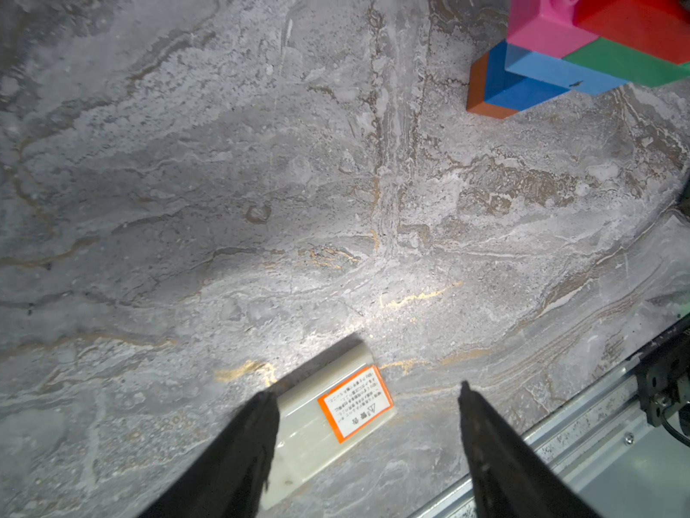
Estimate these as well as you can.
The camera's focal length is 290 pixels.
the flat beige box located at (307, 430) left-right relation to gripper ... left
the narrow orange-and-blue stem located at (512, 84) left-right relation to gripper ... right
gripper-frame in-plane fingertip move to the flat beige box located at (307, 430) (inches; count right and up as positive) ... -1.5, -3.4
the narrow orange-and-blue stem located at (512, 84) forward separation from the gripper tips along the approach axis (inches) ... 5.0
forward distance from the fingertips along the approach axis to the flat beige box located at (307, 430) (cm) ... 4.8
